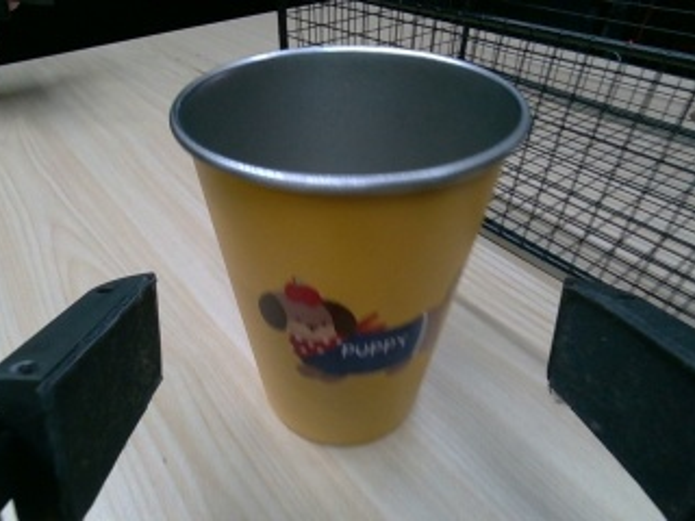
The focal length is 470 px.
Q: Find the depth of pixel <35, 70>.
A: I'd say 18.5 inches.
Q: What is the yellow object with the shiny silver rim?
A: It is a cup with a cartoon puppy printed on it.
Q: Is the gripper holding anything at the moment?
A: No, the gripper's fingers are open and are not holding anything.
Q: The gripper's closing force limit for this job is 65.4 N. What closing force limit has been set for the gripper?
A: The closing force limit is set to 65.4 N.
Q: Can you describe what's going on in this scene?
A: A yellow cup with a cartoon dog design stands upright on a light wood-grain surface. Two dark gripper fingers are on either side of the view, and a black wire mesh structure is in the background.
